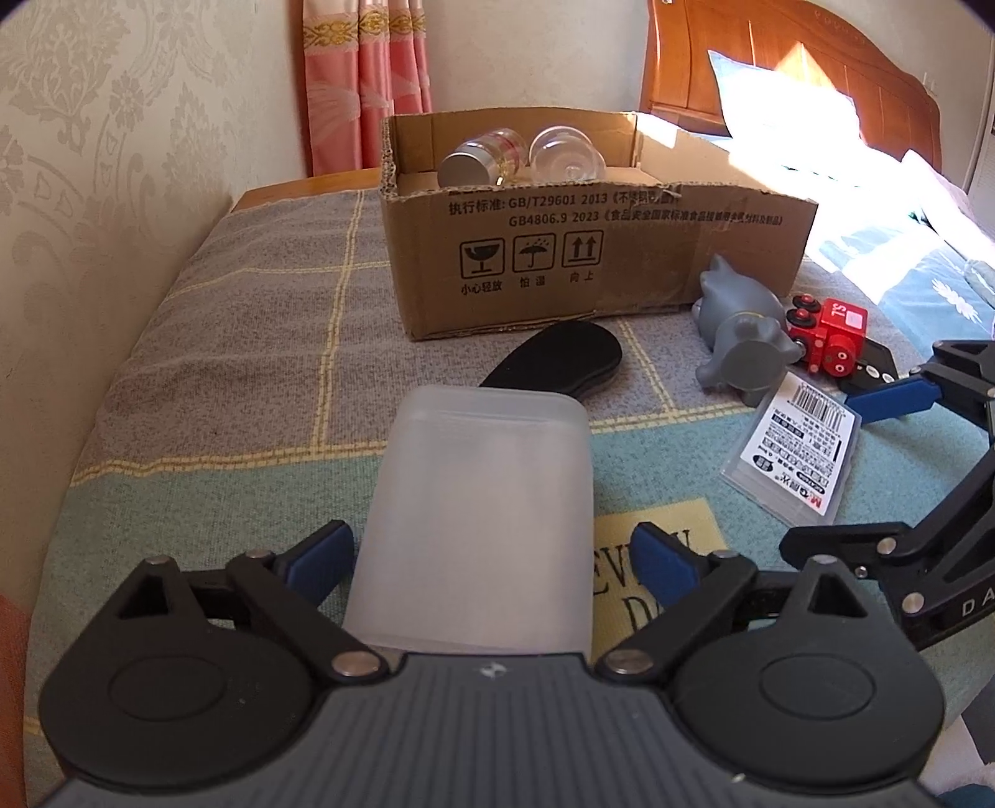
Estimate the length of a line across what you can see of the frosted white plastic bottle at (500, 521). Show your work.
Physical size ≈ 6.0 cm
Edge pixels: (368, 516), (594, 525)
Apparent size = √((594 - 368)² + (525 - 516)²) = 226 px
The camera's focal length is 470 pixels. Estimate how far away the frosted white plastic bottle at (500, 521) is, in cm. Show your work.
Distance = focal length · physical size / apparent size = 470 · 6.0 / 226 = 12.5 cm
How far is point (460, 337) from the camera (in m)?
0.230
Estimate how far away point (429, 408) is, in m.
0.138
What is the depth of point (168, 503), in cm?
15.9
